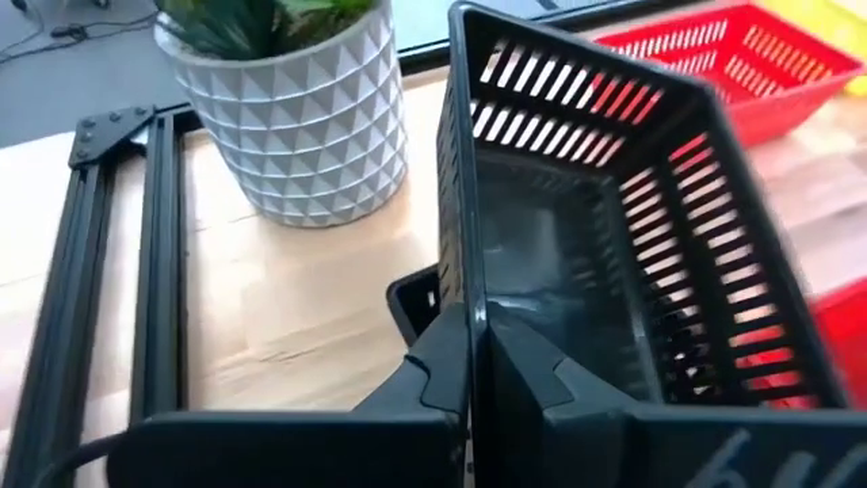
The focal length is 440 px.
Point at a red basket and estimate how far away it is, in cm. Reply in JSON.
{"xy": [778, 72], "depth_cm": 35.9}
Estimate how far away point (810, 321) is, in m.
0.131
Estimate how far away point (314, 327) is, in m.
0.289
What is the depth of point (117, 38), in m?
2.270
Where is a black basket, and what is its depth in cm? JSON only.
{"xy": [558, 106], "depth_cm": 18.0}
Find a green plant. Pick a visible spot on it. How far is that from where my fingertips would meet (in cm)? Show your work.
Where the fingertips would meet: at (477, 324), depth ~ 11.0 cm
Green plant: at (230, 29), depth ~ 21.1 cm
Forward = object depth - fingertip depth = 21.1 - 11.0 = 10.1 cm
Right of the fingertips ~ -11.0 cm
Down from the fingertips ~ -12.5 cm
Straight-line distance = sqrt(forward**2 + right**2 + down**2) = sqrt(10.1**2 + (-11.0)**2 + (-12.5)**2) = 19.5 cm
